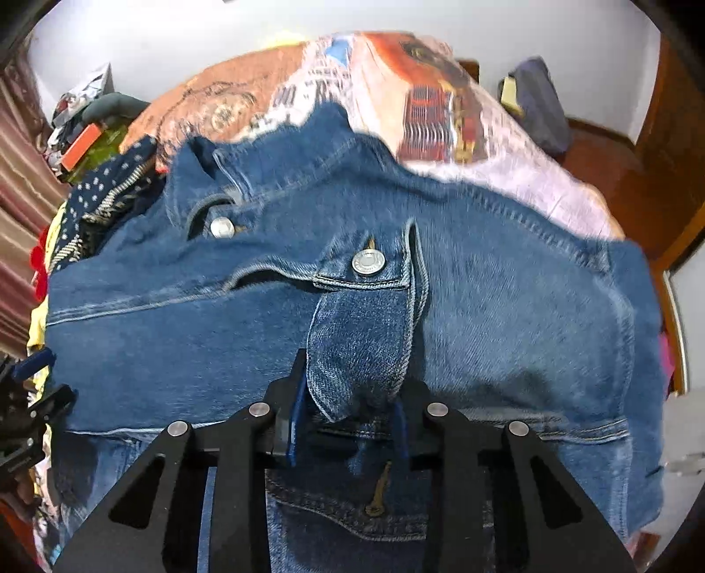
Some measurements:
**depth from camera for the spot at pixel [440, 451]
A. 6.2 centimetres
B. 1.3 centimetres
C. 2.8 centimetres**
A

**Can you tell how far the spot at pixel [432, 423] is from the camera?
A. 3.8 centimetres
B. 13.4 centimetres
C. 7.1 centimetres**
C

**Tell me the distance between the camera and the spot at pixel [153, 286].
A. 43.7 centimetres
B. 16.3 centimetres
C. 26.7 centimetres
D. 71.7 centimetres**
B

